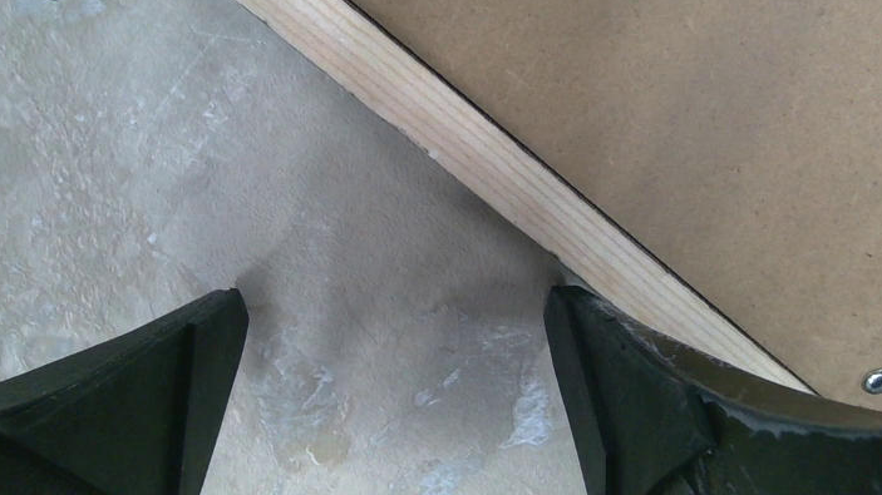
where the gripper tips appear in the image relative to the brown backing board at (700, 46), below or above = below
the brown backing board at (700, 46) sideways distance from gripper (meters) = right by 0.073
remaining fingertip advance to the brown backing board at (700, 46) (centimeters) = 3.3
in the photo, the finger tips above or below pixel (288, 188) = below
